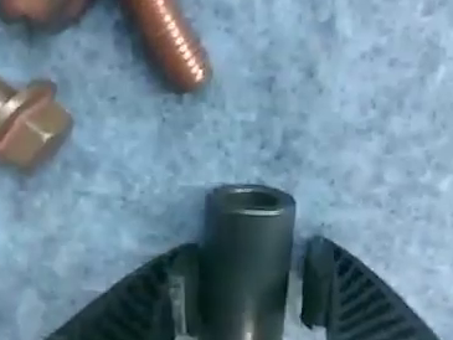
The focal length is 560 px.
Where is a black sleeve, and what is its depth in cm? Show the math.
Pixel: (246, 228)
Opposite edges: (199, 272), (288, 282)
Span in pixels = sqrt((288 - 199)**2 + (282 - 272)**2) = 90 px
True span ~ 1.8 cm
Depth = focal length * true span / span in pixels = 560 * 1.8 / 90 = 11.2 cm
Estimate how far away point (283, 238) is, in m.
0.107
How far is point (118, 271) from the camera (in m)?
0.120
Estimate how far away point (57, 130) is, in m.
0.103
